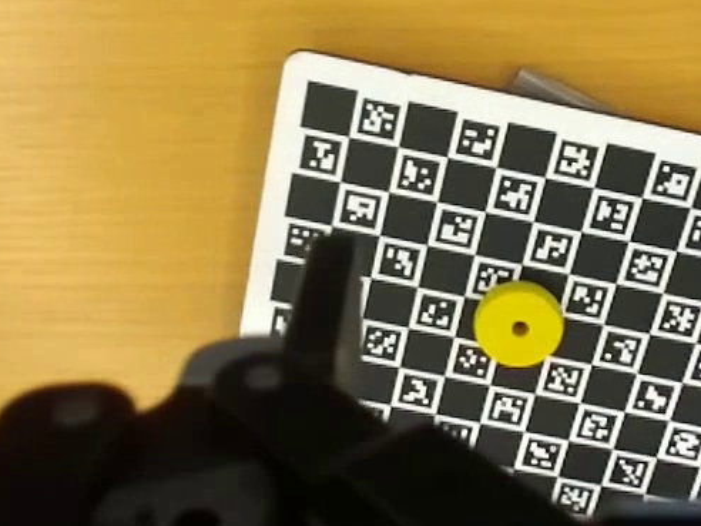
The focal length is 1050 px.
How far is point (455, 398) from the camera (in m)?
0.457
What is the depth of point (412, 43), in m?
0.419
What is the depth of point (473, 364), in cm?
45.0
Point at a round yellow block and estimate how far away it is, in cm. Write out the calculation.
Location: (516, 317)
Edges: (475, 324), (563, 324)
Apparent size = 563 - 475 = 88 px
Real size ~ 3.6 cm
Distance from the camera = focal length * real size / apparent size = 1050 * 3.6 / 88 = 43.0 cm
